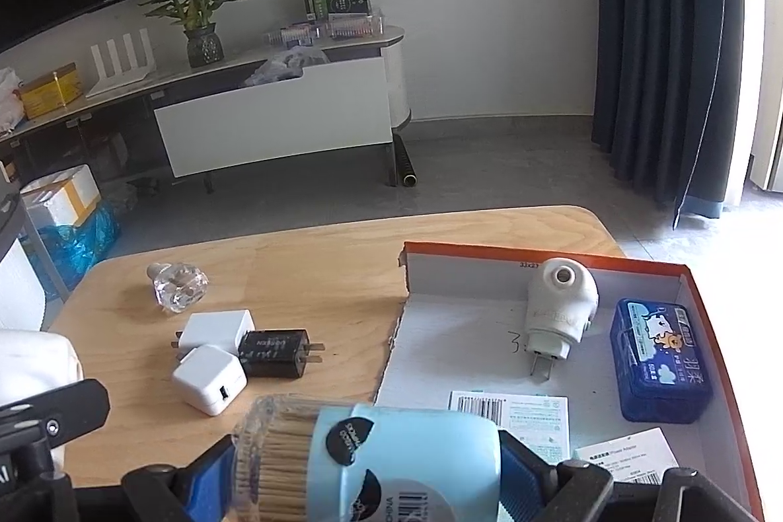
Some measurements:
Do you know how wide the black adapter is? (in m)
I'd estimate 0.035 m.
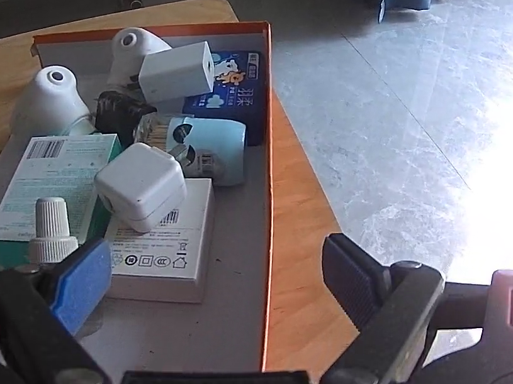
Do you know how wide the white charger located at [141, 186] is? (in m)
I'd estimate 0.046 m.
